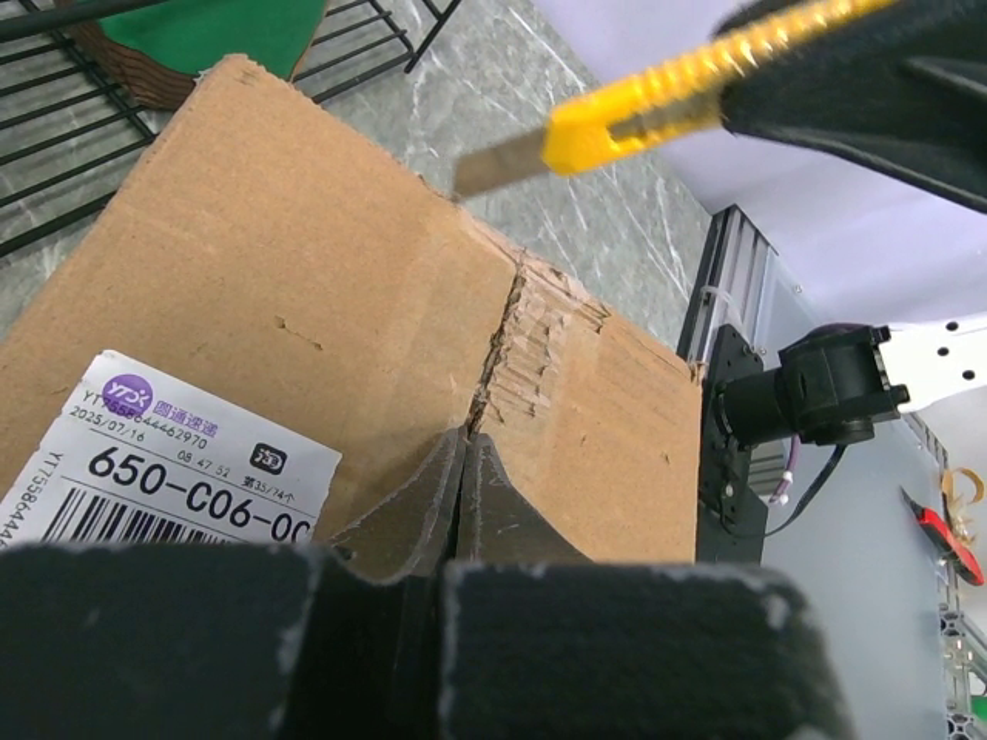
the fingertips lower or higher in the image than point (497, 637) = Higher
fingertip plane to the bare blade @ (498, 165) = 65 mm
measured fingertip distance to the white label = 70 mm
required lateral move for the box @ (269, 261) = Left
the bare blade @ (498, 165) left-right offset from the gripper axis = 7 mm to the right
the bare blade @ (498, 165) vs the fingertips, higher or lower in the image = Higher
